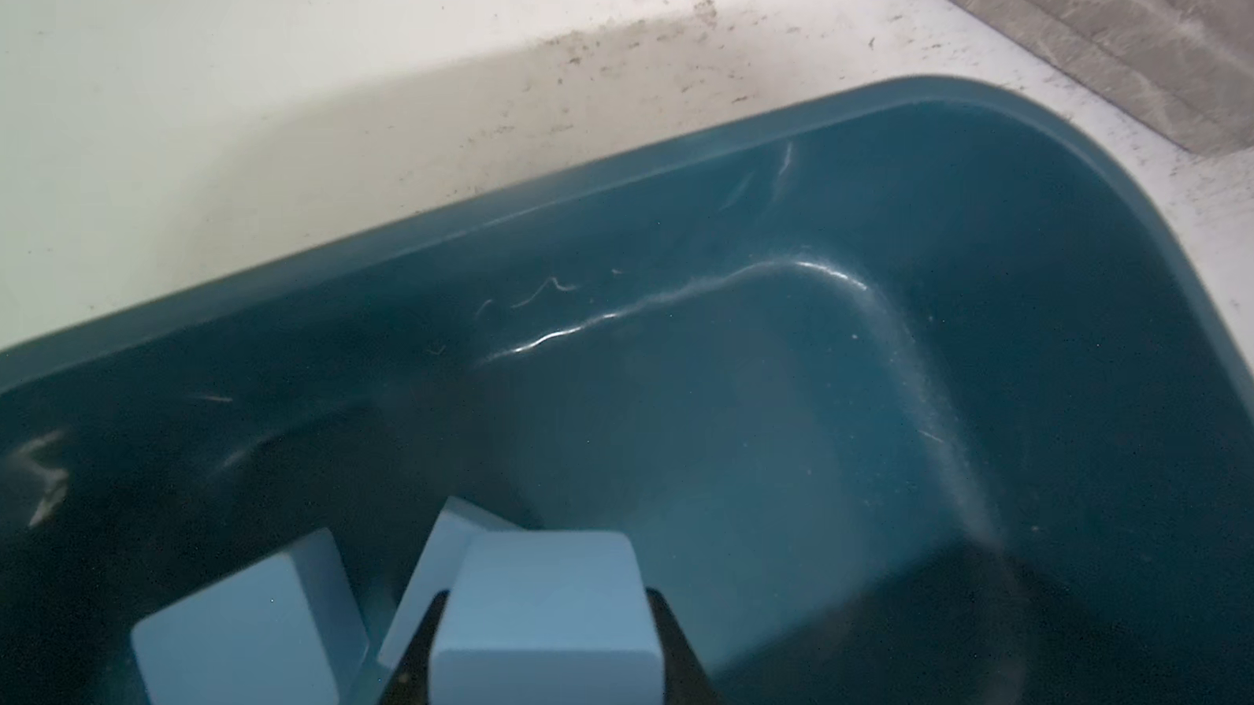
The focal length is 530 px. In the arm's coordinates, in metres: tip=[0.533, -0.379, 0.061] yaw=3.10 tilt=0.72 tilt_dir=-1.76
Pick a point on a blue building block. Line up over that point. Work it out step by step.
Blue building block: pixel (247, 658)
Going straight down, the gripper lands at: (551, 617)
Offset right in the picture ≈ -0.056 m
Offset up in the picture ≈ -0.008 m
Picture right, in the arm's axes = (cos(yaw), sin(yaw)) = (cos(3.10), sin(3.10)) = (-0.999, 0.042)
Picture up, in the arm's axes = (-sin(yaw), cos(yaw)) = (-0.042, -0.999)
Move = offset right × picture right + offset up × picture up = -0.056 × (-0.999, 0.042) + (-0.008) × (-0.042, -0.999) = (0.056, 0.006) m
Target = tip + move = (0.533, -0.379) + (0.056, 0.006) = (0.589, -0.373) m
Length of the move = √(0.056² + 0.006²) = 0.056 m
Already lined up (within 0.02 m)? 0.056 ≥ 0.02, so no
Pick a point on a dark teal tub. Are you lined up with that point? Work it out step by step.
Dark teal tub: pixel (836, 343)
Going straight down, the gripper lands at: (551, 617)
Offset right in the picture ≈ 0.092 m
Offset up in the picture ≈ 0.057 m
Picture right, in the arm's axes = (cos(yaw), sin(yaw)) = (cos(3.10), sin(3.10)) = (-0.999, 0.042)
Picture up, in the arm's axes = (-sin(yaw), cos(yaw)) = (-0.042, -0.999)
Move = offset right × picture right + offset up × picture up = 0.092 × (-0.999, 0.042) + 0.057 × (-0.042, -0.999) = (-0.094, -0.053) m
Target = tip + move = (0.533, -0.379) + (-0.094, -0.053) = (0.439, -0.432) m
Length of the move = √((-0.094)² + (-0.053)²) = 0.108 m
Lined up (within 0.02 m)? 0.108 ≥ 0.02, so no
